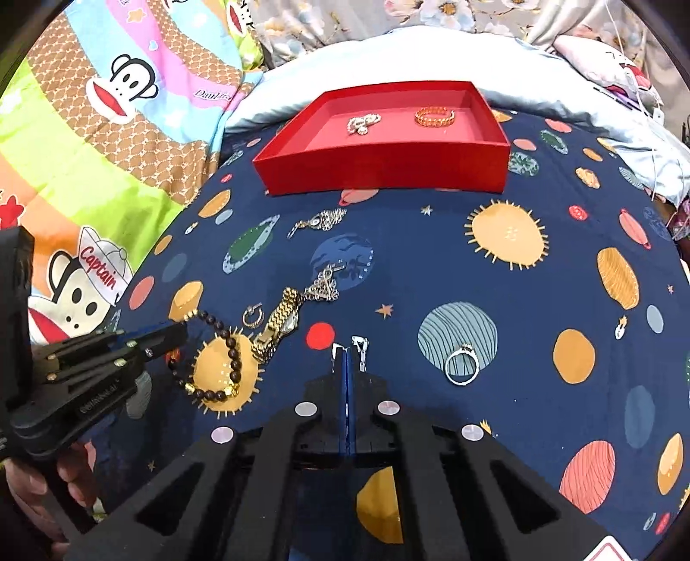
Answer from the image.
Pixel <345, 296> is at a depth of 18 centimeters.
Measured from the camera, the farther of pixel <148, 257> and pixel <457, 209> is pixel <148, 257>.
Seen from the camera, pixel <177, 375> lies at a depth of 18 centimeters.
By my estimate, pixel <307, 324> is 18 centimeters from the camera.
Pixel <307, 324> and pixel <177, 375> are 12 centimeters apart.
Pixel <446, 411> is at a depth of 13 centimeters.
Pixel <275, 429> has a depth from the camera of 7 centimeters.
Taking depth into account, pixel <457, 209> and pixel <275, 429> are 20 centimeters apart.
